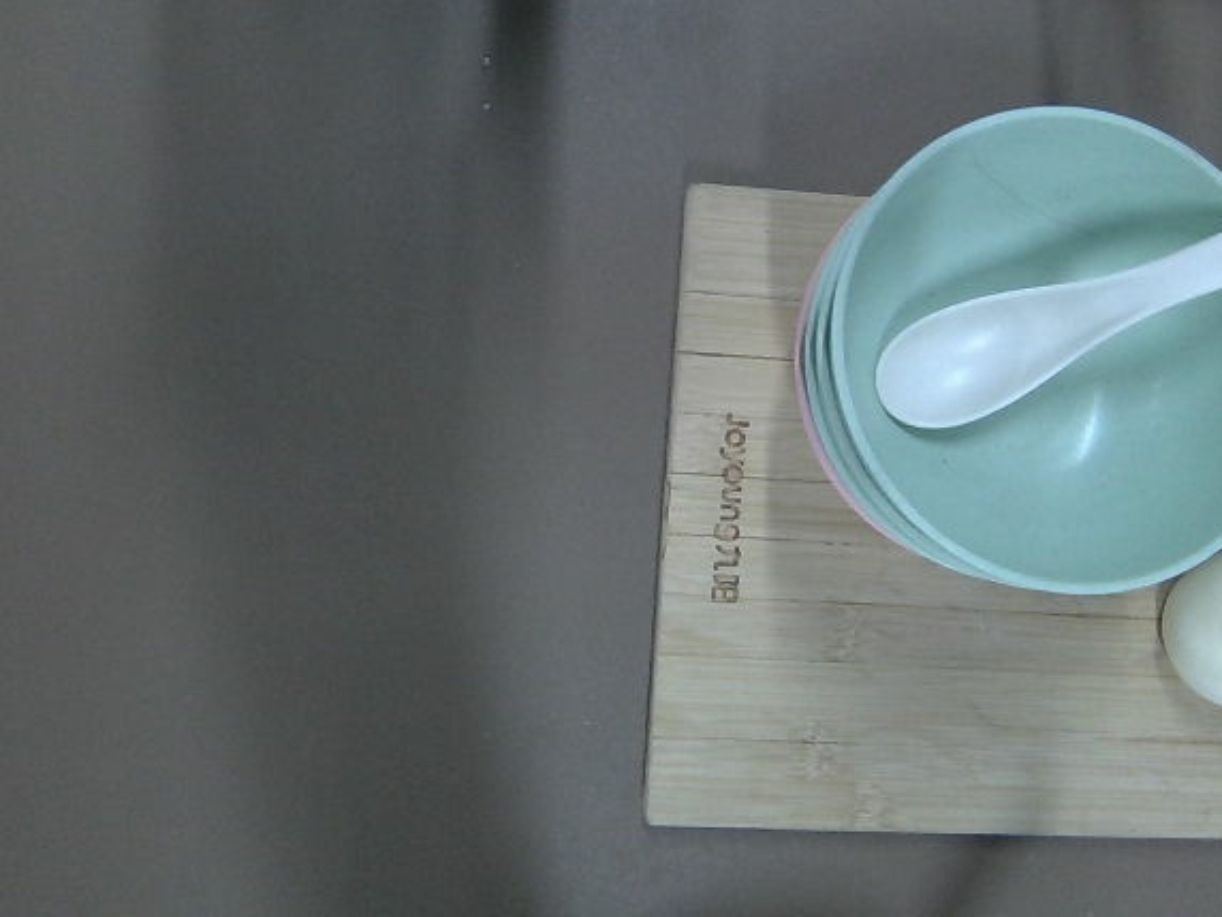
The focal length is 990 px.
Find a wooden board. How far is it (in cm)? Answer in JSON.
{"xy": [866, 687], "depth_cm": 37.4}
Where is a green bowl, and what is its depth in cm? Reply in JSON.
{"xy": [1141, 458], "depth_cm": 31.1}
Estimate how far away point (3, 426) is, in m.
0.36
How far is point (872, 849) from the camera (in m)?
0.38
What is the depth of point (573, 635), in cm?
37.1
